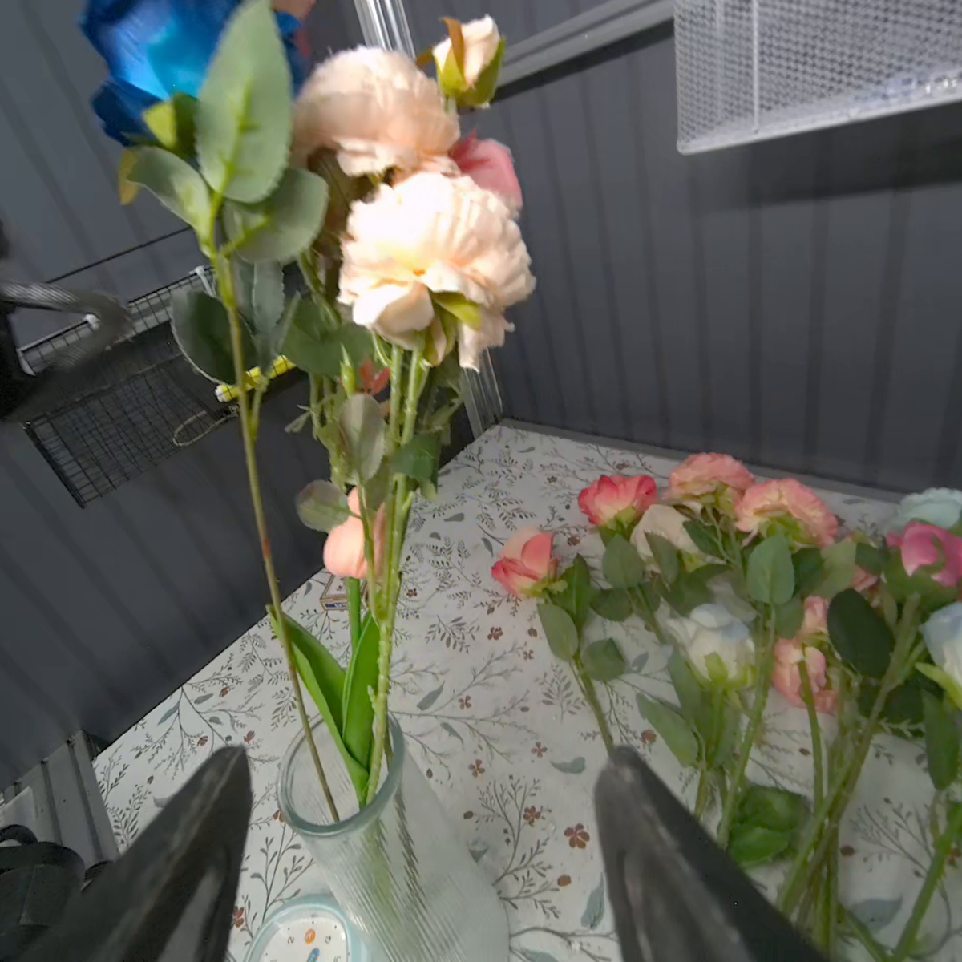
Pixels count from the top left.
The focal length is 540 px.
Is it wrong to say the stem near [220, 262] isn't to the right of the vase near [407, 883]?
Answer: no
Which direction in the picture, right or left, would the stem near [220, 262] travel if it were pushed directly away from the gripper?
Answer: left
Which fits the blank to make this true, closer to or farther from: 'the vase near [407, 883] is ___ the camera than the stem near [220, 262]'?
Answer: farther from
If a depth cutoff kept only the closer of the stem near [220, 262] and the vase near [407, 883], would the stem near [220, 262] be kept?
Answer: yes
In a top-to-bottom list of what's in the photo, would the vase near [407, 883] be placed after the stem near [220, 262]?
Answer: yes
